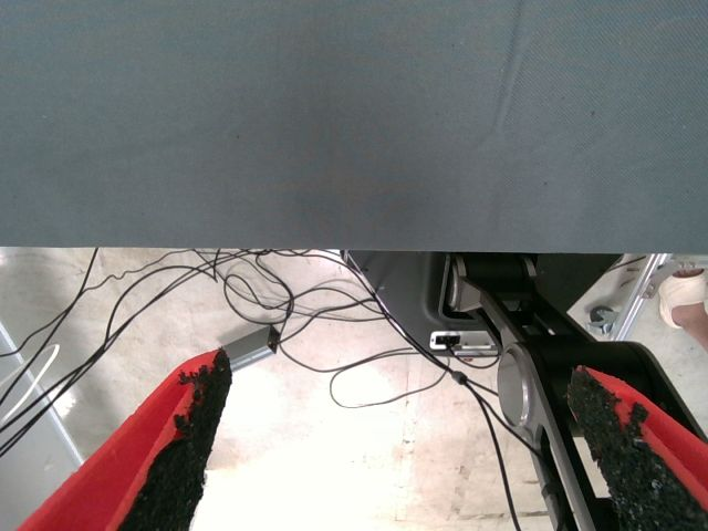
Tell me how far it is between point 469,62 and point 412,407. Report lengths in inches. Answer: about 60.0 inches
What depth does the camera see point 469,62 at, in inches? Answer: about 7.5 inches
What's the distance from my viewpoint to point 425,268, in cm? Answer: about 90.7 centimeters
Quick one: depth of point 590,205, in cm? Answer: about 23.2 centimeters
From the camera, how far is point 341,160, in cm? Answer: about 21.5 centimeters
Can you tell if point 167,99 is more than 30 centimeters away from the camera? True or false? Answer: false
